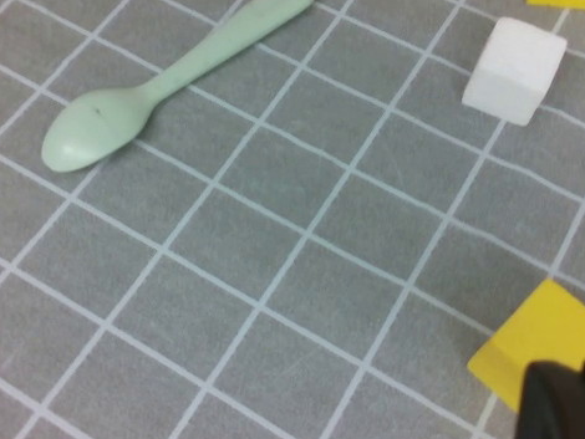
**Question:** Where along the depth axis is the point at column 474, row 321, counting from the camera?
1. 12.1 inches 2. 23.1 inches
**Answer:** 1. 12.1 inches

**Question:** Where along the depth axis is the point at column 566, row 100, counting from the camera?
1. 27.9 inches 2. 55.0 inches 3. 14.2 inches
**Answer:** 3. 14.2 inches

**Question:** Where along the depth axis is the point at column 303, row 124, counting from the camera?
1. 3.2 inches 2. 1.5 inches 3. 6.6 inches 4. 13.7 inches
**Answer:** 4. 13.7 inches

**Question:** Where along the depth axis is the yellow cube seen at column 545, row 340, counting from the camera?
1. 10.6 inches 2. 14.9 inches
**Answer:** 1. 10.6 inches

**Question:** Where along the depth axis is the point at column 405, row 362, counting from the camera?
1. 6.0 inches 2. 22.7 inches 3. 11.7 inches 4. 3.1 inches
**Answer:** 3. 11.7 inches

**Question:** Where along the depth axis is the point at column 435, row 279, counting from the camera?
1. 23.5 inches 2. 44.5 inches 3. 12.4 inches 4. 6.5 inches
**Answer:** 3. 12.4 inches

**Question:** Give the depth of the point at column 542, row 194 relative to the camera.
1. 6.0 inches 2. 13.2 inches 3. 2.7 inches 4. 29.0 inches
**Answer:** 2. 13.2 inches

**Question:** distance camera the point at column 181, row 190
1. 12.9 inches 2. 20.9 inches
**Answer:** 1. 12.9 inches

